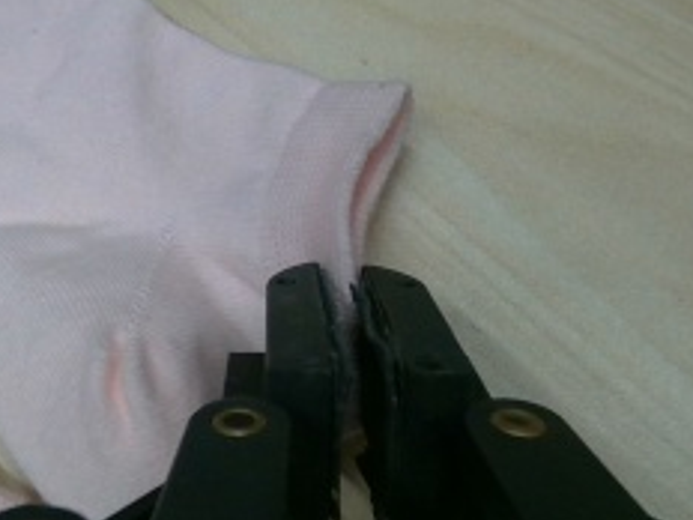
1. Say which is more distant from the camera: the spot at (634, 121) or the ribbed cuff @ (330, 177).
spot at (634, 121)
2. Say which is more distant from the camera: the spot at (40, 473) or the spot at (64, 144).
spot at (64, 144)
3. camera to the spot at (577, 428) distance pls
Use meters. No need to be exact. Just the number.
0.11
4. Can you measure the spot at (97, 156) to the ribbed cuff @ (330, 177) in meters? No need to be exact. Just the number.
0.04
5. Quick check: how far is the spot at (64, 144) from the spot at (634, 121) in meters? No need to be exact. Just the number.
0.11
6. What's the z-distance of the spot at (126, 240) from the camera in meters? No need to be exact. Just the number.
0.11
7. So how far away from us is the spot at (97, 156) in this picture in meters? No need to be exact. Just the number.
0.11
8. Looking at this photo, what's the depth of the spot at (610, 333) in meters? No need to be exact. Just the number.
0.12
